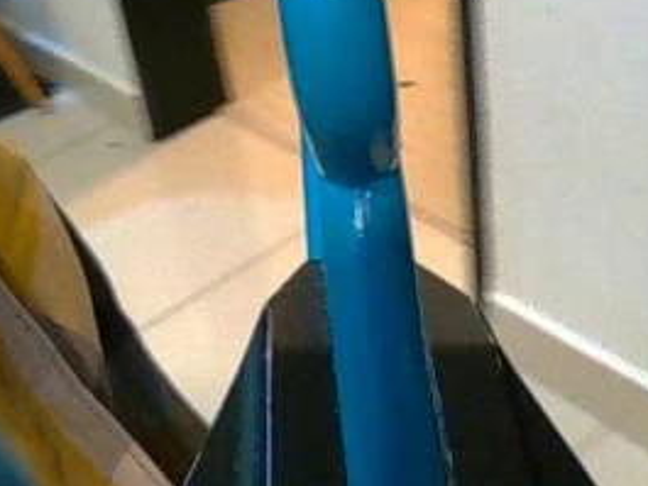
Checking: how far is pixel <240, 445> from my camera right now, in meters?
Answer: 0.080 m
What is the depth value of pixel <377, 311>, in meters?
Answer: 0.066 m
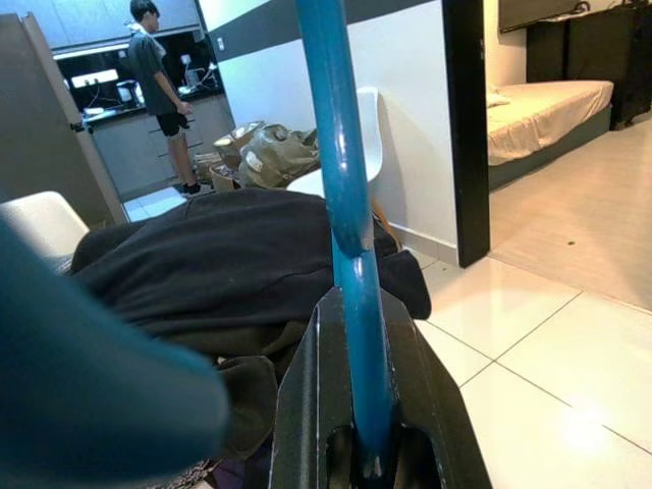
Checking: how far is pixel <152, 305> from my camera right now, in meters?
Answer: 0.288 m
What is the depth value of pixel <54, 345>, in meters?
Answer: 0.060 m
